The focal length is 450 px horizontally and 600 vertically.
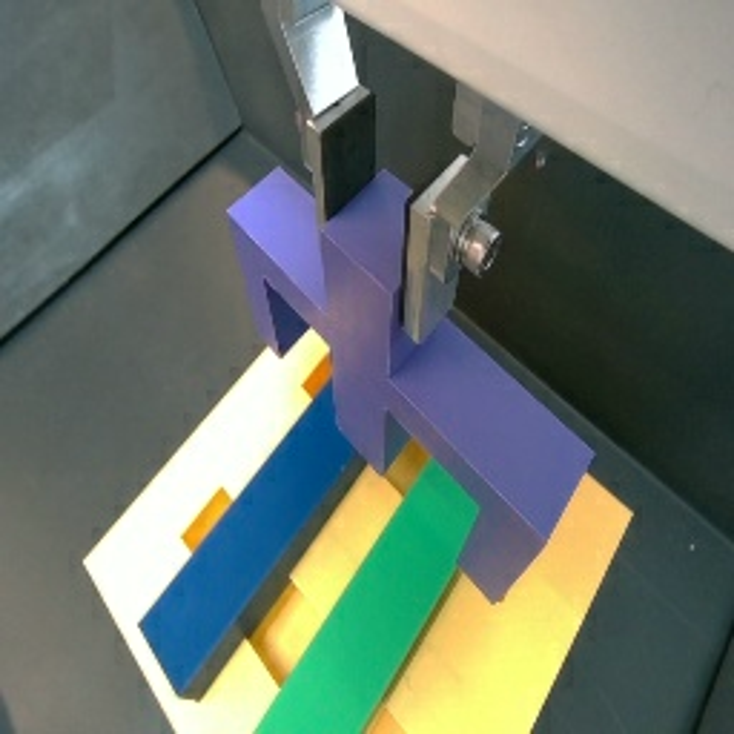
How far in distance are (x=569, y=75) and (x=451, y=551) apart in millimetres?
195

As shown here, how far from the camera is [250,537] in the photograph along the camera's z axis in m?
0.239

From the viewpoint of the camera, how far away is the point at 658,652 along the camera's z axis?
274 mm

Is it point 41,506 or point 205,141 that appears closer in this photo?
point 41,506

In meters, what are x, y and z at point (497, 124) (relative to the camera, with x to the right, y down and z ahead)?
(0.033, -0.043, 0.107)

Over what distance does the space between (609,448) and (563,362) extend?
5.7 cm

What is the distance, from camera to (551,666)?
0.746 ft

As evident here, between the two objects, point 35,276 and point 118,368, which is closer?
point 118,368

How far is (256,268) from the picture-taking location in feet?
0.685

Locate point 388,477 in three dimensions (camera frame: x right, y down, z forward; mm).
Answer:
(20, 55, 296)

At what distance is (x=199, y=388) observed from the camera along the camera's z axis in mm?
372

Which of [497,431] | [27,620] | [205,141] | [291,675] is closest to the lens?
[497,431]

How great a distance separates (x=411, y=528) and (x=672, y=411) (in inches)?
7.29

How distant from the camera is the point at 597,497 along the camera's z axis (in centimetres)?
25.9

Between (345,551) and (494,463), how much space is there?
5.22 inches

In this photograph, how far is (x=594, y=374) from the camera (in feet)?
1.030

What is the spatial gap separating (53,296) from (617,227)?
47.6 cm

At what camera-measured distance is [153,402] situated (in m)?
0.370

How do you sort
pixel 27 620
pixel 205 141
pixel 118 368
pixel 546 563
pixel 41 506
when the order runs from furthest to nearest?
pixel 205 141 > pixel 118 368 > pixel 41 506 > pixel 27 620 > pixel 546 563

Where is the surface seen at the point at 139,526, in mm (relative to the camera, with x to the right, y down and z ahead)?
(-135, 74, 274)

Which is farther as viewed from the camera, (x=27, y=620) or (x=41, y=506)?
(x=41, y=506)

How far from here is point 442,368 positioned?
0.166 metres

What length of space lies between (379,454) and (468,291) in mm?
194
